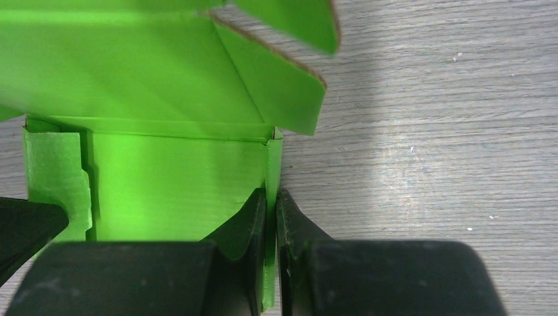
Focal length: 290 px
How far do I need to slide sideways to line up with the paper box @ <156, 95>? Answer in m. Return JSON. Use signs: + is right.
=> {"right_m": -0.042}
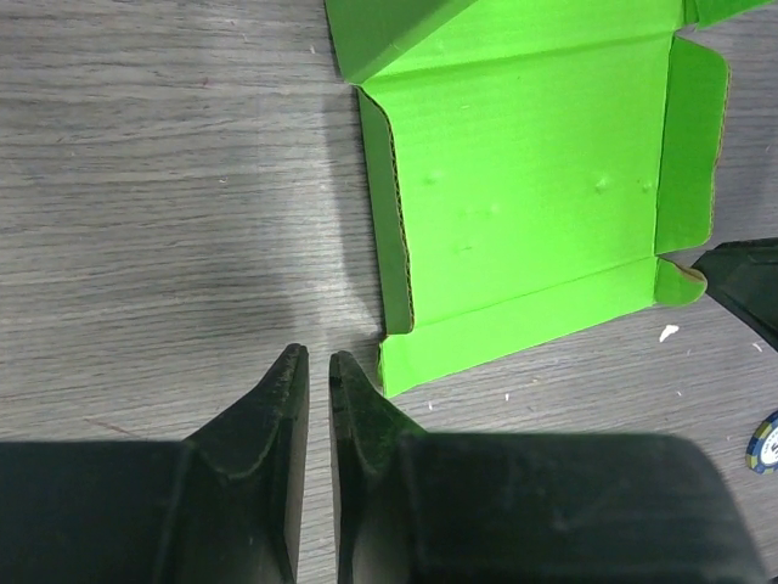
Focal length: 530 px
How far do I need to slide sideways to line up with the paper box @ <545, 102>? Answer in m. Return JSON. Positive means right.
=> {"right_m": 0.073}
